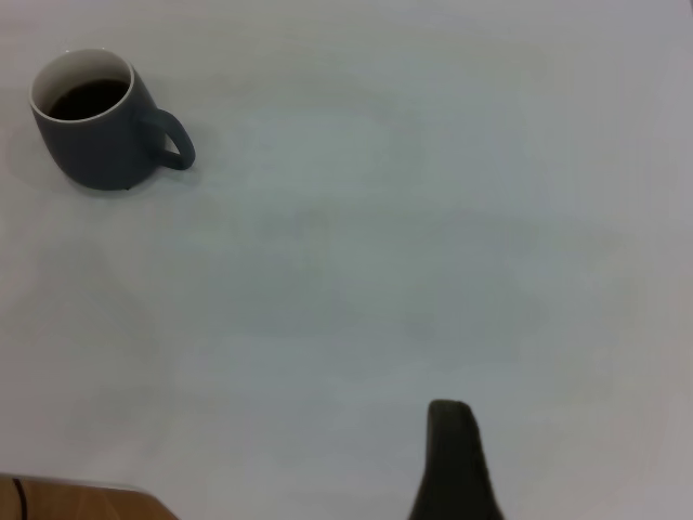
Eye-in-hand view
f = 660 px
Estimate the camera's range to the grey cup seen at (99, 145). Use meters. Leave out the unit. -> 0.525
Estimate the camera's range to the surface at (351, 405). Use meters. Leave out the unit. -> 0.479
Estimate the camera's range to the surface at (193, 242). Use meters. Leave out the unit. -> 0.547
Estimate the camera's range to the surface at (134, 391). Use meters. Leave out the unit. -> 0.483
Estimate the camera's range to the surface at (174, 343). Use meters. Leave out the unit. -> 0.502
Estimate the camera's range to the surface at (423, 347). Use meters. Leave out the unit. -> 0.503
